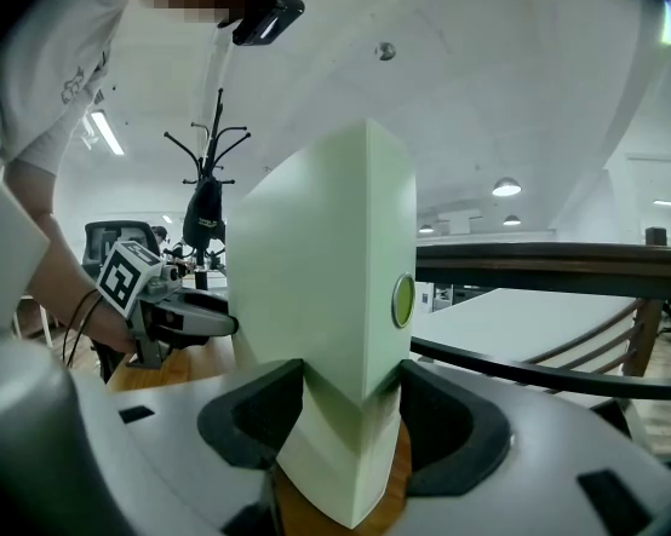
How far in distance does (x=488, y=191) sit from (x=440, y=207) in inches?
66.66

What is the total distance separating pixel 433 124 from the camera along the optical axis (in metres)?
2.501

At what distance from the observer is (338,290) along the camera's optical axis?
0.307 feet

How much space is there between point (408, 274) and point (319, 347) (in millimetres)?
67

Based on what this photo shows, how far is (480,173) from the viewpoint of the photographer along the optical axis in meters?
3.357

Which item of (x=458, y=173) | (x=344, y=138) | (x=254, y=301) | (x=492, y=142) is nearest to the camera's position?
(x=344, y=138)

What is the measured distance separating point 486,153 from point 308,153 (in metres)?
4.597

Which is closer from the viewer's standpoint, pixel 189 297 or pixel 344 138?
pixel 344 138

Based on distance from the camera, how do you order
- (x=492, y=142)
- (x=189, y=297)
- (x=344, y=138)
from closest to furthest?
(x=344, y=138) < (x=189, y=297) < (x=492, y=142)

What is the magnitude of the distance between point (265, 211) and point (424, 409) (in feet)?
0.539

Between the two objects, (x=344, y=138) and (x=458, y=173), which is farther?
(x=458, y=173)

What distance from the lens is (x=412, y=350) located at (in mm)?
397

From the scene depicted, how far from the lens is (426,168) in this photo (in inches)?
149.37

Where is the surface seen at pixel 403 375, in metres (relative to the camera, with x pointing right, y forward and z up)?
(0.039, 0.091, -0.062)

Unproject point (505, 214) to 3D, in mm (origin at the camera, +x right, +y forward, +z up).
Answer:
(4882, 3966, 1590)

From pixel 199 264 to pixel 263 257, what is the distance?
707mm

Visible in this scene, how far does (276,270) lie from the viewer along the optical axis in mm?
126

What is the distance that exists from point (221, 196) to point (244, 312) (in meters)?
0.704

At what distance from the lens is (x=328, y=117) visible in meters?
2.715

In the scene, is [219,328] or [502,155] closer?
[219,328]

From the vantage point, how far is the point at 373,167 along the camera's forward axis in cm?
8.3

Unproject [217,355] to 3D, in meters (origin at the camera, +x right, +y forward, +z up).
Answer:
(-0.344, 0.453, -0.248)

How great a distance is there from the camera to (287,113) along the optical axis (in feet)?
8.445
